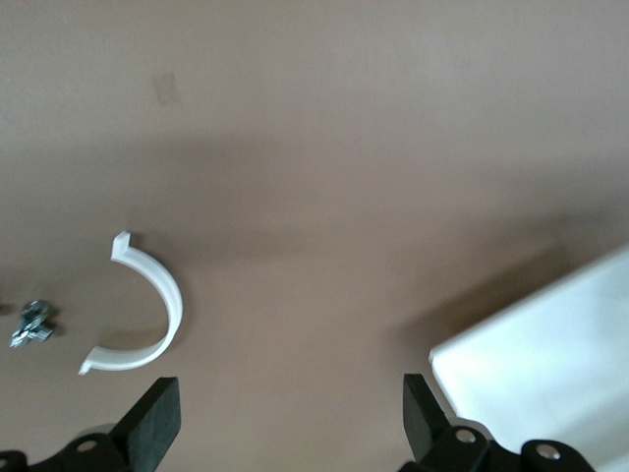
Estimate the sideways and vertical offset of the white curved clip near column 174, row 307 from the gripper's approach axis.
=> Move 16.3 centimetres left and 4.4 centimetres down.
